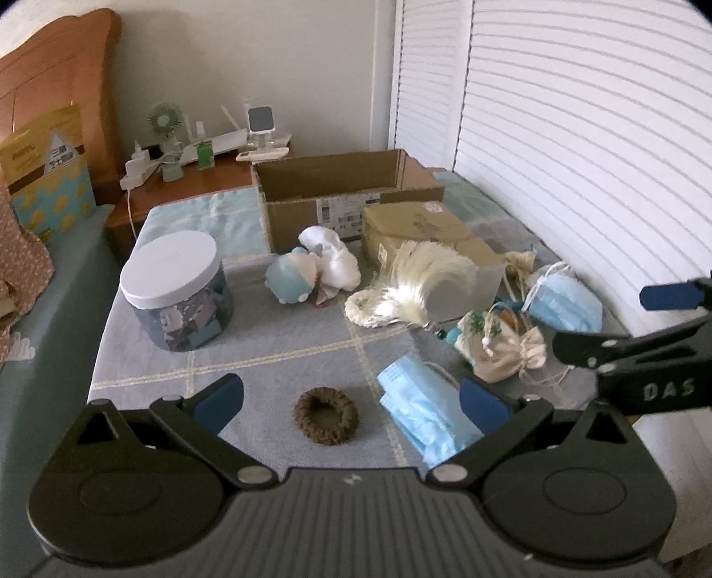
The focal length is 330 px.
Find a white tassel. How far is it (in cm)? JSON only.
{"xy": [399, 291], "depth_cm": 26.1}
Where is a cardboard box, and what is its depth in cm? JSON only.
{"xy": [339, 197], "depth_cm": 35.5}
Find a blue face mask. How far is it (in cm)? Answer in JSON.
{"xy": [421, 400], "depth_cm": 20.9}
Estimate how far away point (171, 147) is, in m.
0.695
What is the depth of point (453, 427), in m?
0.191
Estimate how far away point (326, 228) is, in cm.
34.9
